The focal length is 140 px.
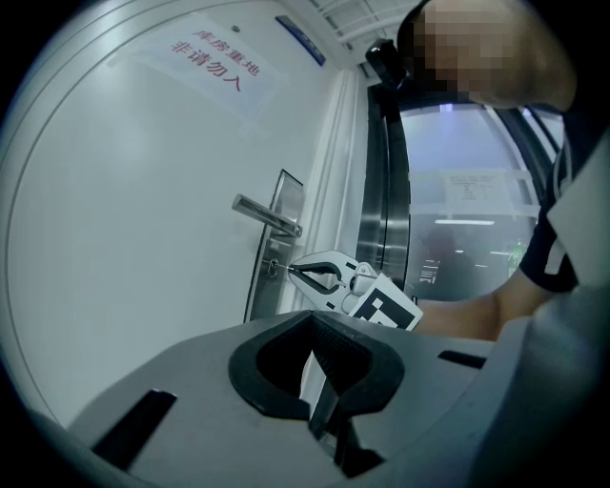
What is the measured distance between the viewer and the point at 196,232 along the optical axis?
0.607 feet

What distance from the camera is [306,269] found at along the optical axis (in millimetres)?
232

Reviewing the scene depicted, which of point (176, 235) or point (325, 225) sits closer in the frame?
point (176, 235)

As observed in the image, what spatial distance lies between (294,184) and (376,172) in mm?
511

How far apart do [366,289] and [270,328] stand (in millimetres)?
122

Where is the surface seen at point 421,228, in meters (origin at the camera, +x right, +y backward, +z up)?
(0.500, -0.527, 0.063)

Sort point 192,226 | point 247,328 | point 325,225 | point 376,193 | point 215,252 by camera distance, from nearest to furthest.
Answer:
point 247,328 < point 192,226 < point 215,252 < point 325,225 < point 376,193

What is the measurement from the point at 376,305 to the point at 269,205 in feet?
0.819

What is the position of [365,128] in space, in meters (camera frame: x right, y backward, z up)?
(0.331, -0.652, 0.648)

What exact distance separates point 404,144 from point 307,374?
116.3cm

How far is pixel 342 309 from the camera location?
17.3 centimetres

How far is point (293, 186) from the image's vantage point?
12.43 inches

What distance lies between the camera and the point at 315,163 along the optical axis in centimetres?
36.9

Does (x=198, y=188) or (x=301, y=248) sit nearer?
(x=198, y=188)

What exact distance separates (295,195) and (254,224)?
4.85 inches

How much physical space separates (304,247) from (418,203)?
1.974 ft

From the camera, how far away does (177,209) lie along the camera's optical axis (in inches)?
6.34

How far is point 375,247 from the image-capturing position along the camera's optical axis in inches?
22.58

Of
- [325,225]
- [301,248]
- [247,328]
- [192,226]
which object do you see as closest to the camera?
[247,328]

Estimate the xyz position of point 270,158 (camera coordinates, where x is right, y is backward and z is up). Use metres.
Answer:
(-0.076, -0.269, 0.175)

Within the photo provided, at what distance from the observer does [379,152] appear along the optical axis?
630 millimetres

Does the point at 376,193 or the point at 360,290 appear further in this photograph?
the point at 376,193

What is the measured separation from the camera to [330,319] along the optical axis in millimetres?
90
